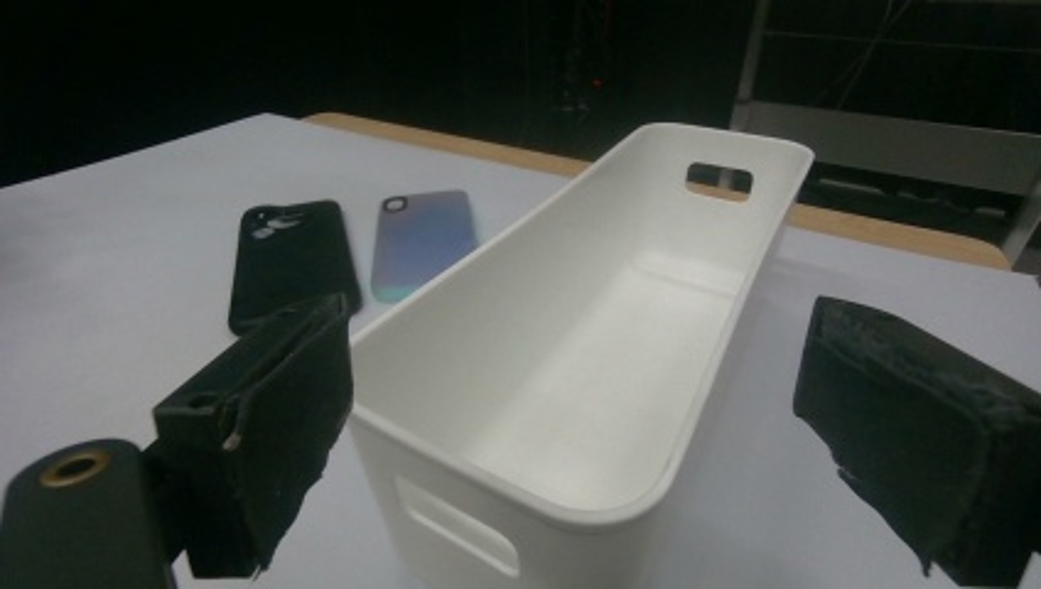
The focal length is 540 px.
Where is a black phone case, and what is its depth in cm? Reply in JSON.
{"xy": [293, 261], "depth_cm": 36.5}
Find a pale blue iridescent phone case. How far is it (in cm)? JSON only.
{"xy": [421, 244], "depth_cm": 39.5}
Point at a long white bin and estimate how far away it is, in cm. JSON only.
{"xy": [578, 357], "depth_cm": 29.4}
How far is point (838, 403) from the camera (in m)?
0.083
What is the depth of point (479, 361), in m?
0.226
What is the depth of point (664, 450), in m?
0.243
